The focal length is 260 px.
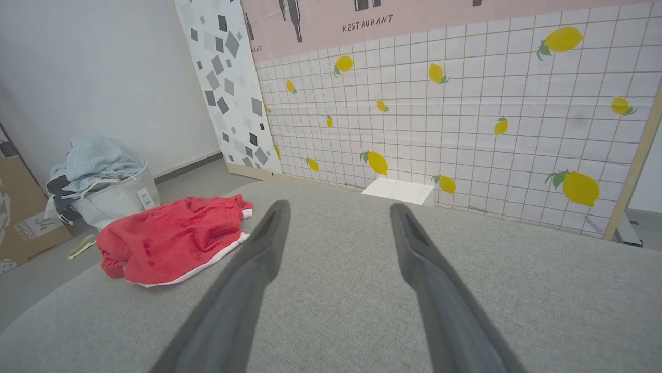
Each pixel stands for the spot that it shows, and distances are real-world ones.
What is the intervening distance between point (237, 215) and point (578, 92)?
0.782 m

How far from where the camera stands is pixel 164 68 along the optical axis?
66.77 inches

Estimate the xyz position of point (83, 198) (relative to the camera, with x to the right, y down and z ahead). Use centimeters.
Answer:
(-117.5, 5.7, 116.5)

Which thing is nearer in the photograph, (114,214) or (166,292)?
(166,292)

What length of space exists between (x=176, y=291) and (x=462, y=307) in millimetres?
328

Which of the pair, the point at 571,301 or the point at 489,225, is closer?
the point at 571,301

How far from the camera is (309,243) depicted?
0.336 meters

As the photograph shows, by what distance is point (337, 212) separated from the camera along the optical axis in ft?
1.331

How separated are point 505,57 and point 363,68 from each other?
40.5cm

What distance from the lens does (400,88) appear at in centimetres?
80.9

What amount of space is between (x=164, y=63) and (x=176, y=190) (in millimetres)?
871

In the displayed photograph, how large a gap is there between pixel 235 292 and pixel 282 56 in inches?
44.43

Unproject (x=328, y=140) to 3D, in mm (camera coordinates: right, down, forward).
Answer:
(-11, -197, 1087)

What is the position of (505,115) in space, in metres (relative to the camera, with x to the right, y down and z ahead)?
(0.467, -0.189, 0.672)

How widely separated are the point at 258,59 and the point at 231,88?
0.290 metres

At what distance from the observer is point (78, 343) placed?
0.821 feet

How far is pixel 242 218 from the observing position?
16.34 inches

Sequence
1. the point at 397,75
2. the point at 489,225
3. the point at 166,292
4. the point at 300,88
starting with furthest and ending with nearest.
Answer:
1. the point at 300,88
2. the point at 397,75
3. the point at 489,225
4. the point at 166,292

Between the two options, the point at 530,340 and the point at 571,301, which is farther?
the point at 571,301

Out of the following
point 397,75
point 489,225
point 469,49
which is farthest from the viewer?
point 397,75

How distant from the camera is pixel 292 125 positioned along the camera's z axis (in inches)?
46.24

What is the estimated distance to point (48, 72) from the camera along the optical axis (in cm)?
128.9

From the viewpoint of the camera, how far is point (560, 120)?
1.989 feet
